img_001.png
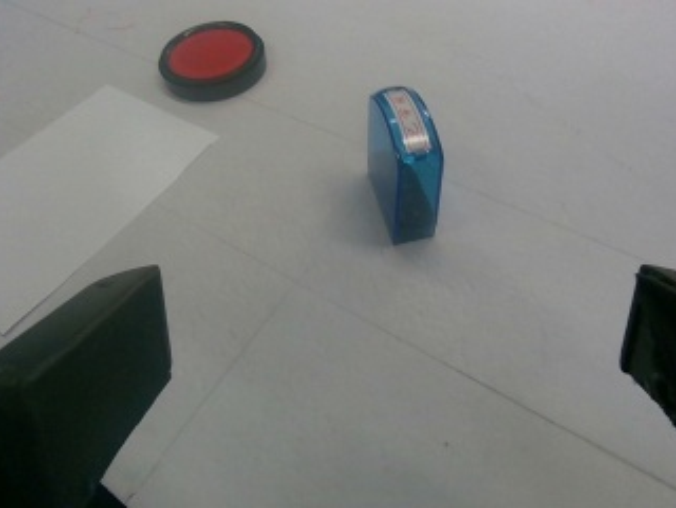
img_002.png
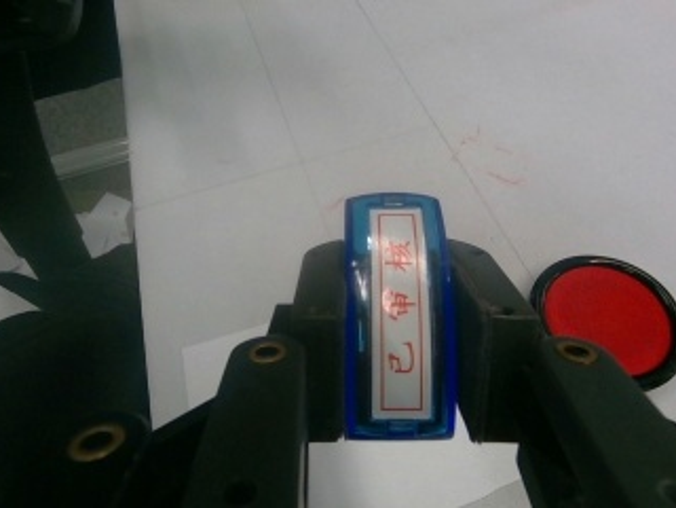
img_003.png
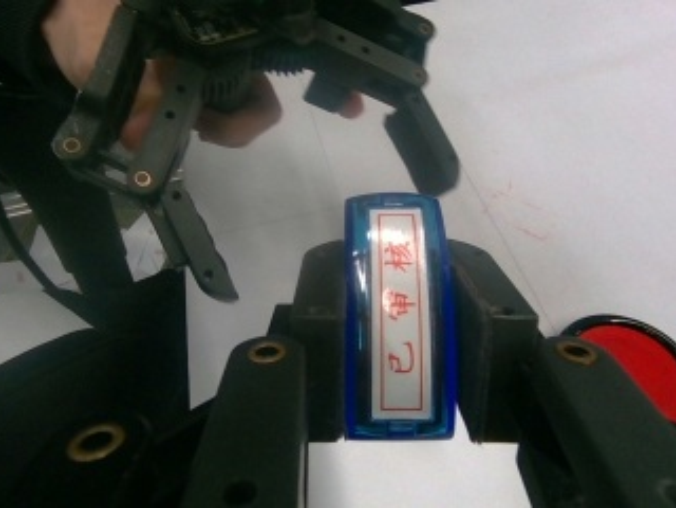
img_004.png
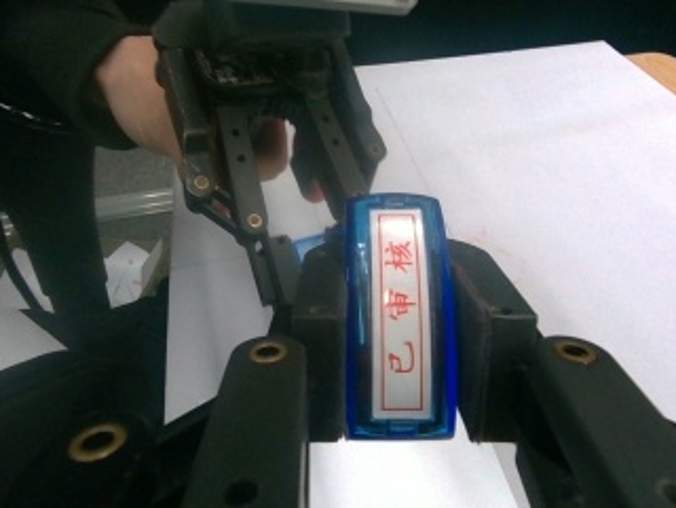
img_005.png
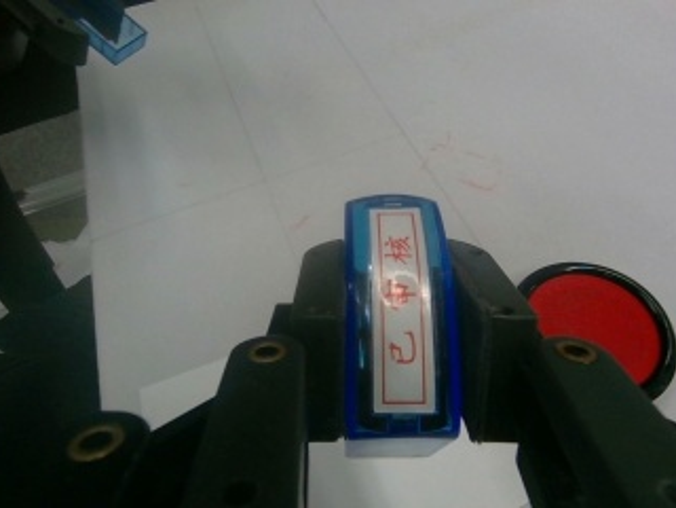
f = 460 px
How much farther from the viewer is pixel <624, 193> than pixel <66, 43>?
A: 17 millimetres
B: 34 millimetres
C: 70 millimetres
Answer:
B: 34 millimetres
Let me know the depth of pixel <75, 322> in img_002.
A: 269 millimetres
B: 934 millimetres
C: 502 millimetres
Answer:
A: 269 millimetres
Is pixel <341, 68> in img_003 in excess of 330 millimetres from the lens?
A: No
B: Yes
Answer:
A: No
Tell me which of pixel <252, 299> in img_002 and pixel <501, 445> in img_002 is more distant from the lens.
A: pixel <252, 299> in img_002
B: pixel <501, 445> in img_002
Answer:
A: pixel <252, 299> in img_002
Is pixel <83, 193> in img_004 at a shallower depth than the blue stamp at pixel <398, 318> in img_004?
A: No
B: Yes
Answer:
A: No
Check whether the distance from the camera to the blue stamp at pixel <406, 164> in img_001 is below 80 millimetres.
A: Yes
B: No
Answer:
B: No
